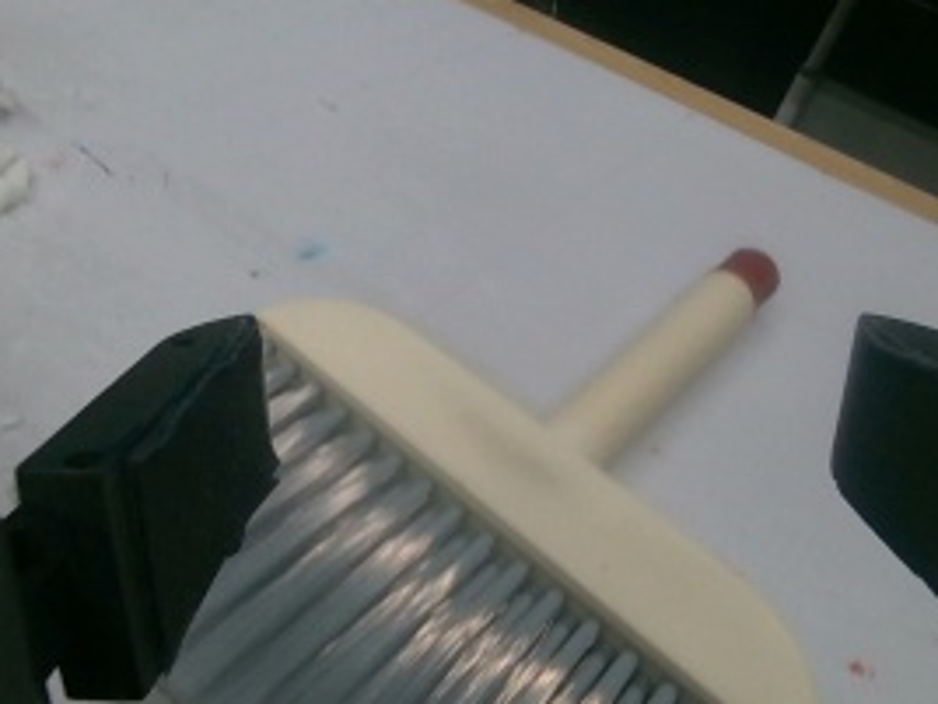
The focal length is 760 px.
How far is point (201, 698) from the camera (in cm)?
14.3
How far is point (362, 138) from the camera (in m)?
0.326
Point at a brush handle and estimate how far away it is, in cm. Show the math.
Location: (624, 397)
Edges: (648, 331), (692, 376)
Size in pixels = √((692 - 648)² + (376 - 331)²) = 63 px
Actual size ≈ 2.1 cm
Depth = focal length × actual size / size in pixels = 760 × 2.1 / 63 = 25.3 cm
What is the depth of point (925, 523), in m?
0.082
